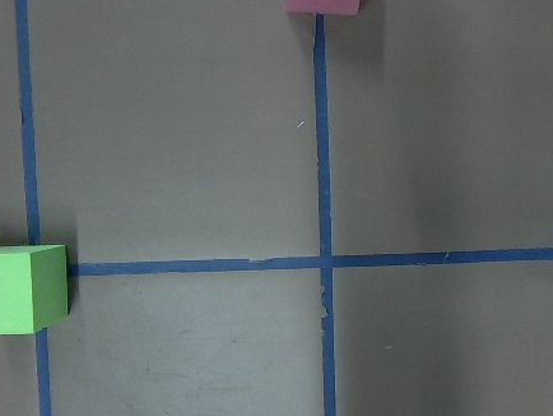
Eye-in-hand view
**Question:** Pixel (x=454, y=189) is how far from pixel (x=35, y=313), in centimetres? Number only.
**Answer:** 33.7

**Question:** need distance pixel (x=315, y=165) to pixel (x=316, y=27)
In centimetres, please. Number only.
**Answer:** 11.1

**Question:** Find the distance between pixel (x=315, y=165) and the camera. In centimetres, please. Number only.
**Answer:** 48.7

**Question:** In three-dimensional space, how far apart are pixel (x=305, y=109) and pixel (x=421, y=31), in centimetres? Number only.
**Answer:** 11.3

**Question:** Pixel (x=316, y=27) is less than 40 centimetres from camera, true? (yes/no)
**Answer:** no

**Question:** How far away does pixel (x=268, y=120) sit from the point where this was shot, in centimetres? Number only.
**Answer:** 48.9

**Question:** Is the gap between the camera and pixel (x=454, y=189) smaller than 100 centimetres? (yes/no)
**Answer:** yes

